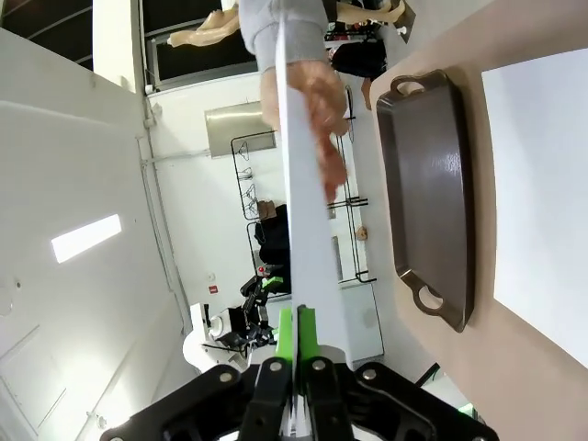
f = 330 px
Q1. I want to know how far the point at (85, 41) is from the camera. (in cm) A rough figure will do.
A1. 343 centimeters.

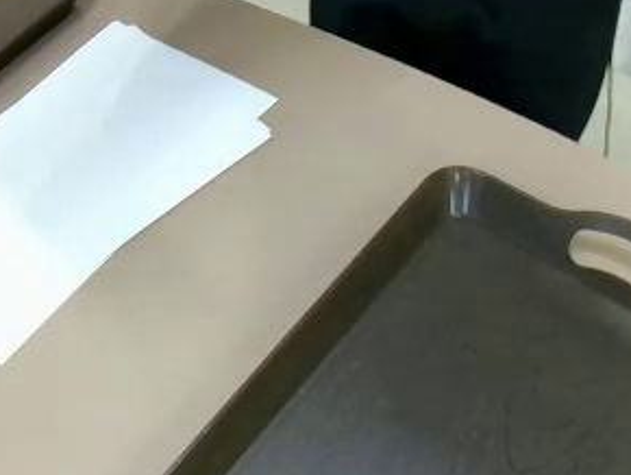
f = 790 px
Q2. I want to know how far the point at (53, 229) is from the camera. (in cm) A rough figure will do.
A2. 58 centimeters.

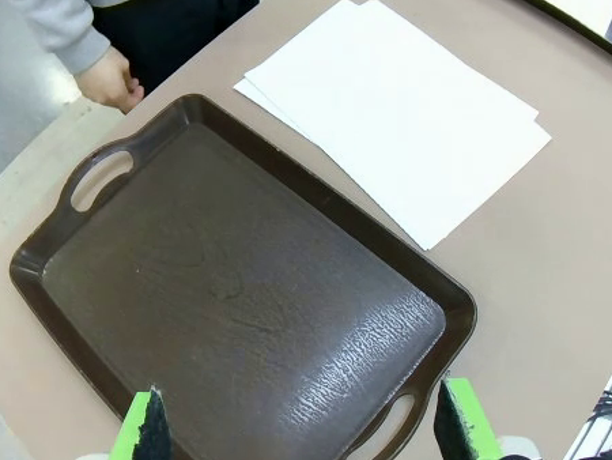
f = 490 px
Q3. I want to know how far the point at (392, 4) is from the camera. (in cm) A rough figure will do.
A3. 61 centimeters.

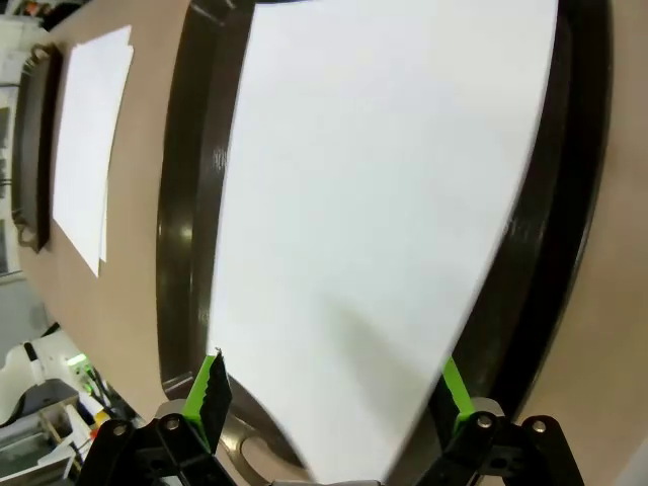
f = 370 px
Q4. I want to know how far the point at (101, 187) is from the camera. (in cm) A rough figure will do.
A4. 39 centimeters.

